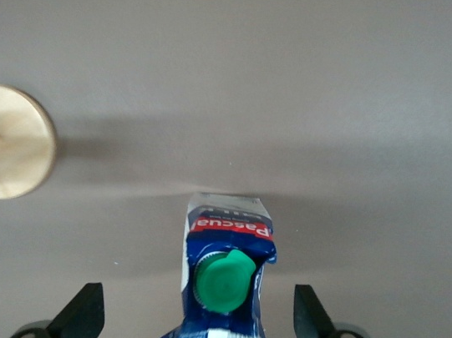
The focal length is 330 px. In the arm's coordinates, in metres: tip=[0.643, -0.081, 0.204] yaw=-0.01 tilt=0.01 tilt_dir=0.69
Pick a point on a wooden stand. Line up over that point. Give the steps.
Wooden stand: at (2, 132)
Going straight down, the gripper lands at: (199, 294)
Gap right in the image ~ -0.221 m
Gap up in the image ~ 0.106 m
Image right, in the arm's axes = (cos(yaw), sin(yaw)) = (cos(-0.01), sin(-0.01)) = (1.000, -0.010)
Image up, in the arm's axes = (-sin(yaw), cos(yaw)) = (0.010, 1.000)
Move = gap right * image right + gap up * image up = -0.221 * (1.000, -0.010) + 0.106 * (0.010, 1.000) = (-0.220, 0.108) m
Target = tip + move = (0.643, -0.081) + (-0.220, 0.108) = (0.423, 0.027) m
Distance to move = sqrt((-0.220)**2 + 0.108**2) = 0.245 m
Lined up before the move (within 0.02 m)? 0.245 >= 0.02, so no
